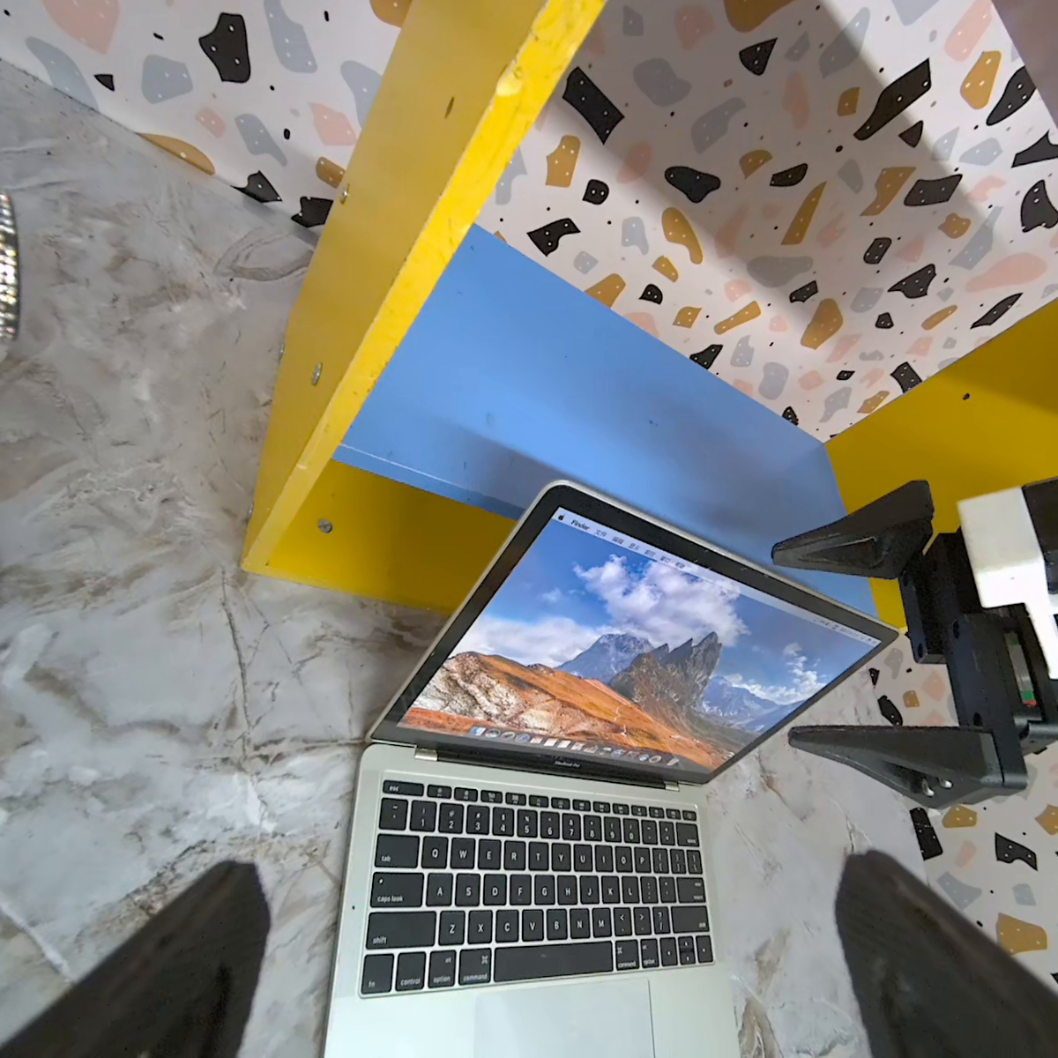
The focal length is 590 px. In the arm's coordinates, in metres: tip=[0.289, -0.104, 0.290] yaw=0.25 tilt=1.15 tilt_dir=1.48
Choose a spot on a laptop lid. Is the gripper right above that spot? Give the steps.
Laptop lid: at (627, 655)
Going straight down, the gripper lands at: (207, 931)
Error right in the picture ≈ 0.157 m
Error up in the picture ≈ 0.125 m
Picture right, in the arm's axes = (cos(yaw), sin(yaw)) = (cos(0.25), sin(0.25)) = (0.969, 0.247)
Picture up, in the arm's axes = (-sin(yaw), cos(yaw)) = (-0.247, 0.969)
Move = error right * picture right + error up * picture up = 0.157 * (0.969, 0.247) + 0.125 * (-0.247, 0.969) = (0.121, 0.160) m
Target = tip + move = (0.289, -0.104) + (0.121, 0.160) = (0.410, 0.056) m
Distance to move = sqrt(0.121^2 + 0.160^2) = 0.201 m
Lined up (within 0.02 m)? 0.201 >= 0.02, so no
